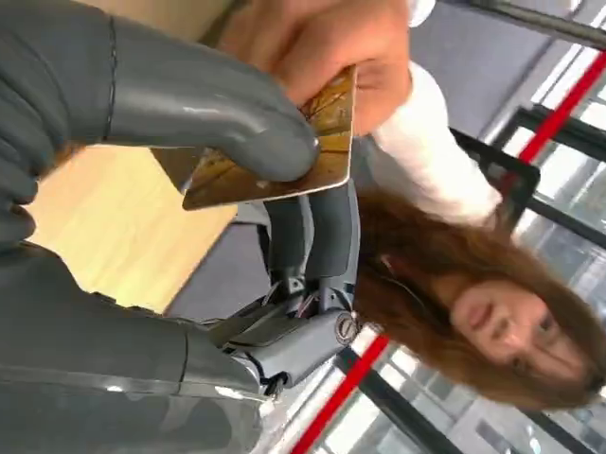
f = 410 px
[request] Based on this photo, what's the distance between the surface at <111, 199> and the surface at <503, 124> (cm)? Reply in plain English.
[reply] Straight-line distance, the surface at <111, 199> to the surface at <503, 124>: 322.8 centimeters.
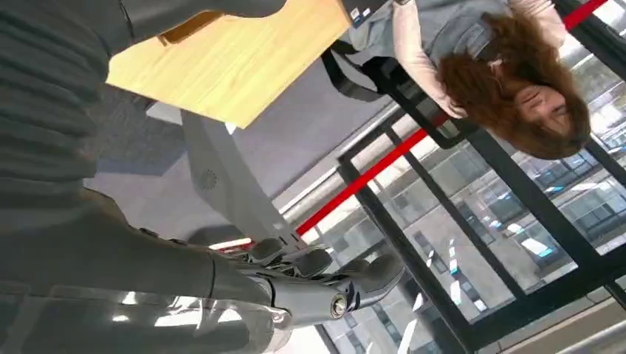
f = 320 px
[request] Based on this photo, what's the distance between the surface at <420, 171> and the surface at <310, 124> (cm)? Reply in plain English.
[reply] Straight-line distance, the surface at <420, 171> to the surface at <310, 124>: 137.2 centimeters.
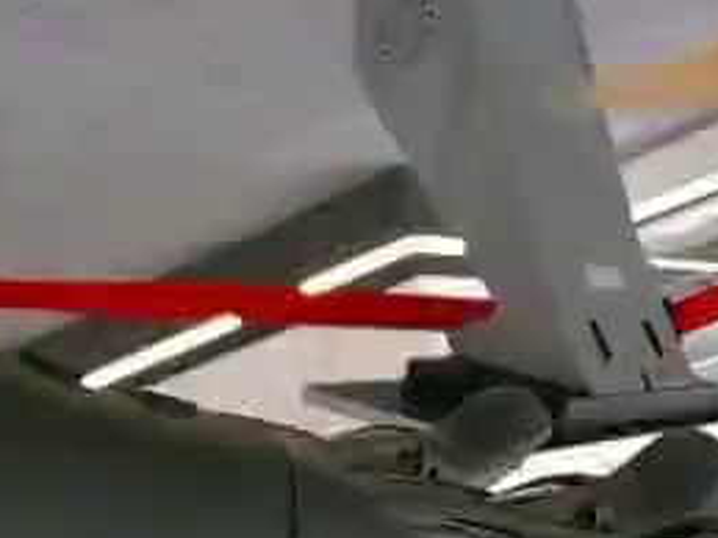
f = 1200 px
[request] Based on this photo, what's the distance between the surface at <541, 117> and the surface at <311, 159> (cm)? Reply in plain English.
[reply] Straight-line distance, the surface at <541, 117> to the surface at <311, 159>: 186.8 centimeters.
